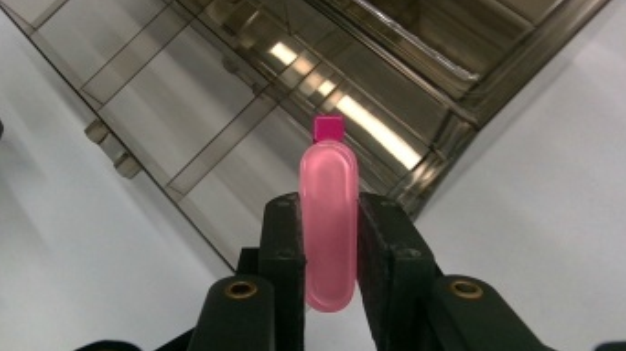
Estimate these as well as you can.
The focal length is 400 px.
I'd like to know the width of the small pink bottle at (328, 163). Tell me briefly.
It measures about 1.3 centimeters.
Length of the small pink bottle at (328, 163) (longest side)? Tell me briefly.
Probably 4.9 centimeters.
